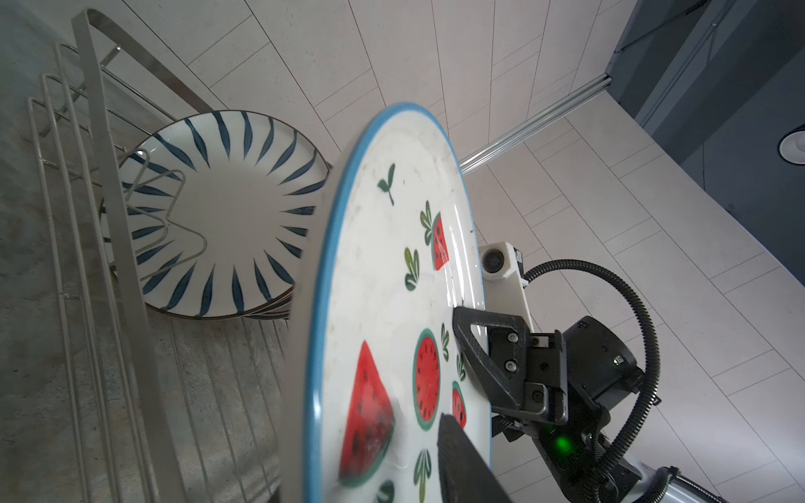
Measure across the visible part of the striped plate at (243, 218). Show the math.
Physical size: about 20.3 cm
Edges: (213, 111), (250, 314)
Apparent size = sqrt((250 - 213)^2 + (314 - 111)^2) = 206 px
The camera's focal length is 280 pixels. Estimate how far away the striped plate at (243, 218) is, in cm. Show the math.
Distance = focal length * physical size / apparent size = 280 * 20.3 / 206 = 27.6 cm
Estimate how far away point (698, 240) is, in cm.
67.7
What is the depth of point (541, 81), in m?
0.734
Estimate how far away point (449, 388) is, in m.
0.163
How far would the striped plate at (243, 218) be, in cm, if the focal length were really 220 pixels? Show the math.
Distance = focal length * physical size / apparent size = 220 * 20.3 / 206 = 21.7 cm
